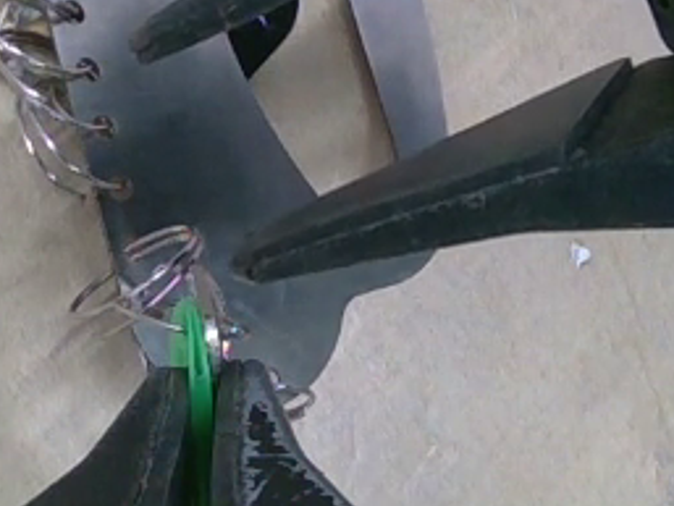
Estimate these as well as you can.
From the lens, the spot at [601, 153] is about 13.0 centimetres away.
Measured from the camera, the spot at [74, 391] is 18.8 centimetres away.
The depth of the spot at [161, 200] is 18.4 centimetres.
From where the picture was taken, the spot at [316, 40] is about 22.0 centimetres away.
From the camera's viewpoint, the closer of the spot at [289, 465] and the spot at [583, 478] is the spot at [289, 465].
